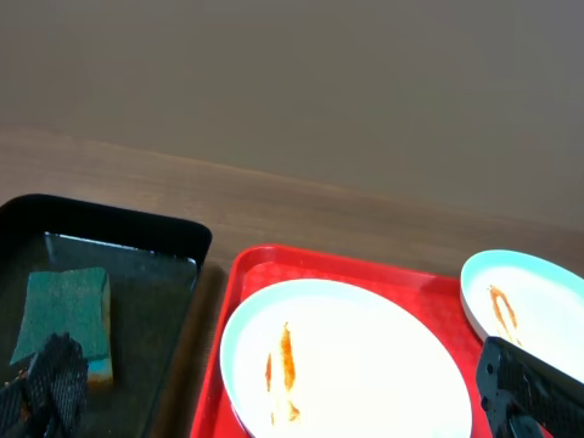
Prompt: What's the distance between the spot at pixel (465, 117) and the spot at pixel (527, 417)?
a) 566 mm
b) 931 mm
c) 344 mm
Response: a)

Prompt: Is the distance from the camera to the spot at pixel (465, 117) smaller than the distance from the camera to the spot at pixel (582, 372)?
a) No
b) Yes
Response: a)

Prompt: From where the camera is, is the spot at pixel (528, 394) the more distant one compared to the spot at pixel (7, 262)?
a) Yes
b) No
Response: b)

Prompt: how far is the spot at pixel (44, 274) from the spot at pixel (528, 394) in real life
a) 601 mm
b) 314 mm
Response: b)

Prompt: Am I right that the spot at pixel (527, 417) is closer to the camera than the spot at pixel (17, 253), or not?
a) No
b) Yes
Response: b)

